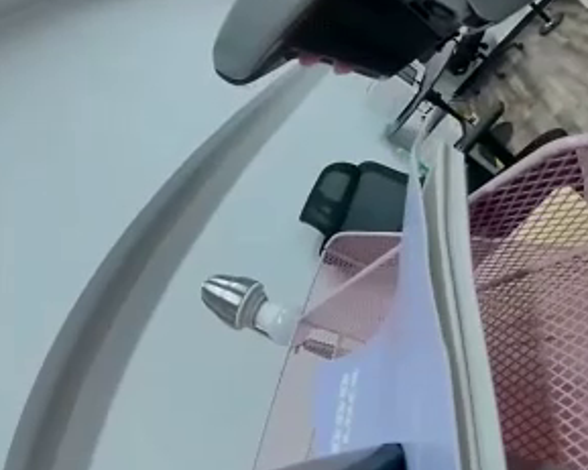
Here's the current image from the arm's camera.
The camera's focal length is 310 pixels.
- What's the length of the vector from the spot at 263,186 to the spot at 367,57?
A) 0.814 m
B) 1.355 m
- B)
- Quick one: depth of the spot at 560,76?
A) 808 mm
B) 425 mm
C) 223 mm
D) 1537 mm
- D)
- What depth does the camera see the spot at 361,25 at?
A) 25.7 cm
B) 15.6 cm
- B)
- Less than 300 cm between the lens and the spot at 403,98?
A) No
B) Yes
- B)
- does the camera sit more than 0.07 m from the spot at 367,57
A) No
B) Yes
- B)
